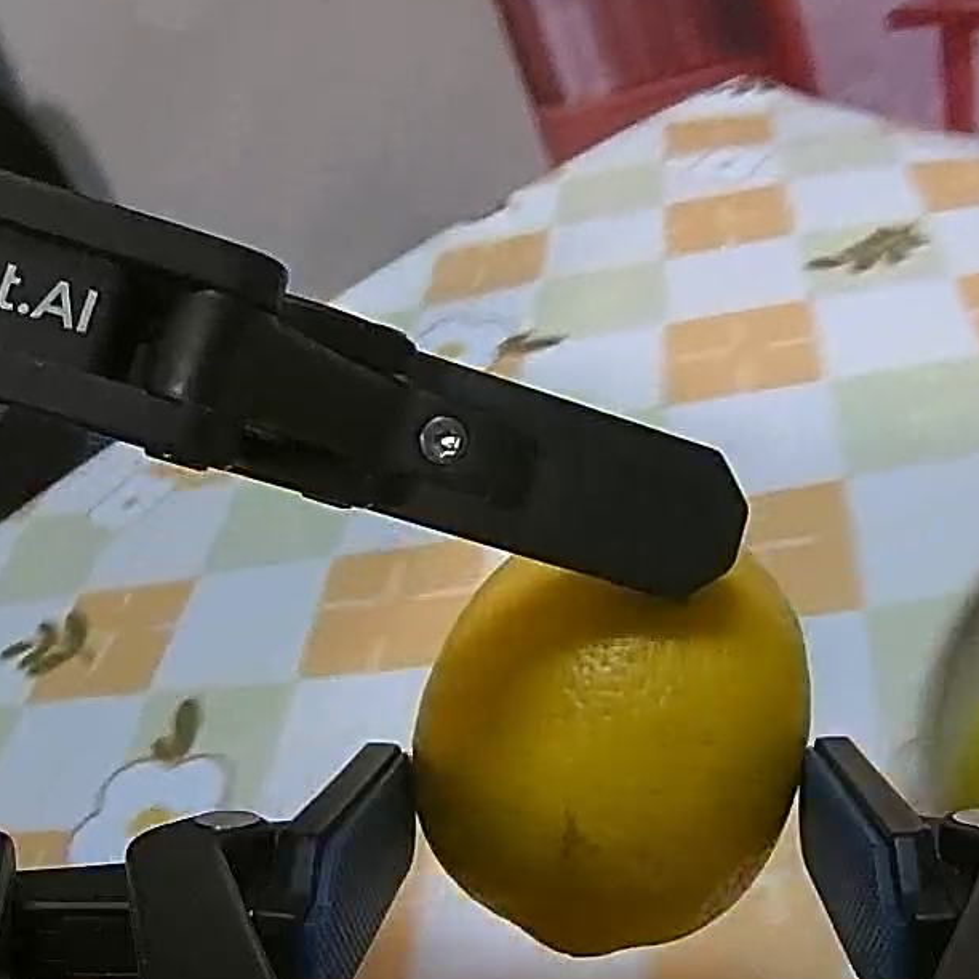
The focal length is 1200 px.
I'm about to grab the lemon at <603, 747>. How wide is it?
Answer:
4.4 centimeters
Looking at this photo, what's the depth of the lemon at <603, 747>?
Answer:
12.4 centimeters
